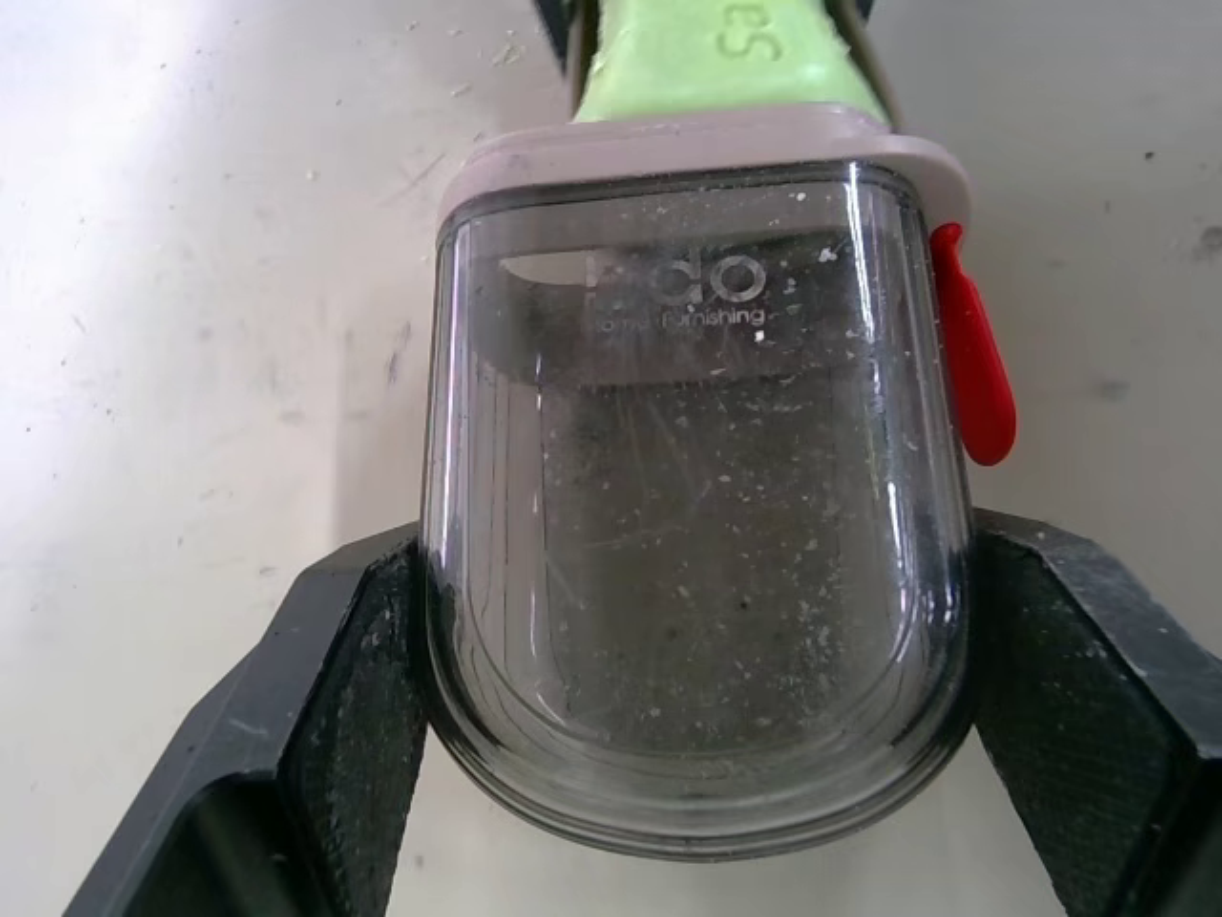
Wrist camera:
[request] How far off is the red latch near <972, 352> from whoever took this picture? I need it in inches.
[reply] 3.5 inches
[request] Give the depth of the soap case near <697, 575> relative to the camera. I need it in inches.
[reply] 3.2 inches
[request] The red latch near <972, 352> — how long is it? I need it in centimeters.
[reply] 3.1 centimeters
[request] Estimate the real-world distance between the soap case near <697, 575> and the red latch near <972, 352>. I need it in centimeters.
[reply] 4.3 centimeters
